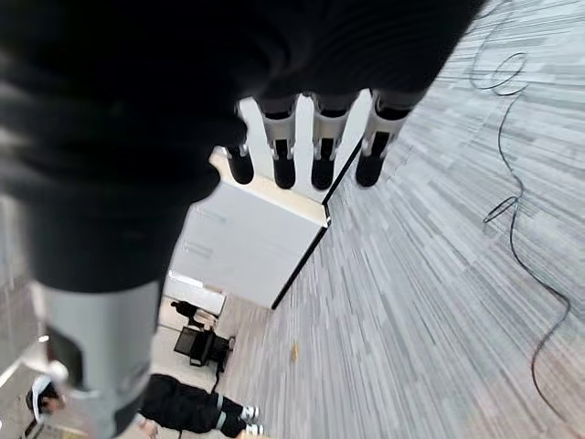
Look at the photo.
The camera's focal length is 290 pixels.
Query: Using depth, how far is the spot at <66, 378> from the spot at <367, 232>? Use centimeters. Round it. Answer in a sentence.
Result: A straight line from the spot at <66, 378> to the spot at <367, 232> would be 150 centimeters long.
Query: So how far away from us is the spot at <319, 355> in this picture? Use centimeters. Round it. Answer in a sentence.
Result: The spot at <319, 355> sits 142 centimeters from the camera.
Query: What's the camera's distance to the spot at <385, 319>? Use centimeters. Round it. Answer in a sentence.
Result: From the viewpoint of this photo, the spot at <385, 319> is 107 centimeters away.
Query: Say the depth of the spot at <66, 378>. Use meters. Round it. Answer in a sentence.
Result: The distance from the camera to the spot at <66, 378> is 0.09 meters.
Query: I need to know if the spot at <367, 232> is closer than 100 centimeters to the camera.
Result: No.
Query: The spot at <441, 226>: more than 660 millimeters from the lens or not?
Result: Yes.
